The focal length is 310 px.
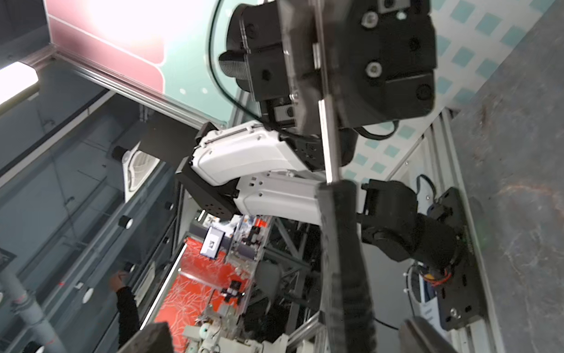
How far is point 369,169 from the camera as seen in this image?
794mm

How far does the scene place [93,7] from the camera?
69.1cm

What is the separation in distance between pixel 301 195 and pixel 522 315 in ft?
0.90

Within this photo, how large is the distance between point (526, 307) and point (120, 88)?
88.3cm

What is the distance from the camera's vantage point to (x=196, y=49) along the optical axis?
0.69 meters

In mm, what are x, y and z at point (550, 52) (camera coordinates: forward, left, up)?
(407, -360, 155)

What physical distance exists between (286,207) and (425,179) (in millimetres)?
274

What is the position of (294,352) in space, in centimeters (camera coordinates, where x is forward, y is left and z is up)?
(101.5, -3.9, -53.3)

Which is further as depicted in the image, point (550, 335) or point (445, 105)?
point (445, 105)

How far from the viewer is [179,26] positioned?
0.67 meters

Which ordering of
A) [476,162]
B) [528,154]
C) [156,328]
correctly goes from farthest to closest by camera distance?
1. [476,162]
2. [528,154]
3. [156,328]

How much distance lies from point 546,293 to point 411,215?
14.7 cm

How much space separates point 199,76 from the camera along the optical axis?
73.7 centimetres

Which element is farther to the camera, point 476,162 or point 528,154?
point 476,162

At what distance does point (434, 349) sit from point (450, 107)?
2.124 ft

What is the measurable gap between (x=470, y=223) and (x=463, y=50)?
0.998 ft

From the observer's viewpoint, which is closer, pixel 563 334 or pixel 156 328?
pixel 156 328

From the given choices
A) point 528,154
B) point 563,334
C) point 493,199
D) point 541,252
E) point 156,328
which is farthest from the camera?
point 493,199

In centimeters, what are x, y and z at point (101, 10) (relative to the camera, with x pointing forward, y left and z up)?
(69.1, 40.9, 34.9)

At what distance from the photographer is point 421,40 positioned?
0.518 ft

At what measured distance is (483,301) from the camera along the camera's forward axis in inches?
14.44

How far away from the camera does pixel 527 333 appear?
304mm

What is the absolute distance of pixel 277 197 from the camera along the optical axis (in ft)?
1.46
